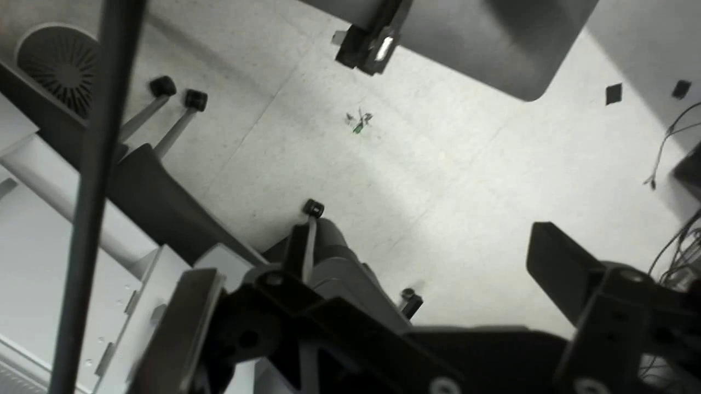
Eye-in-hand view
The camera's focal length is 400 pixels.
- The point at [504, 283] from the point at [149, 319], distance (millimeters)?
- ~1297 mm
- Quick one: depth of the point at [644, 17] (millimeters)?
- ~1161 mm
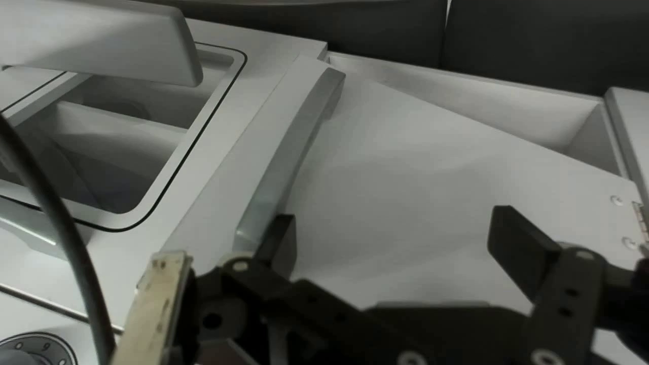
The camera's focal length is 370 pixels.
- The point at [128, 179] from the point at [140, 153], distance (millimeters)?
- ~51 mm
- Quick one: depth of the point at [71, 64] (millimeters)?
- ~279 mm
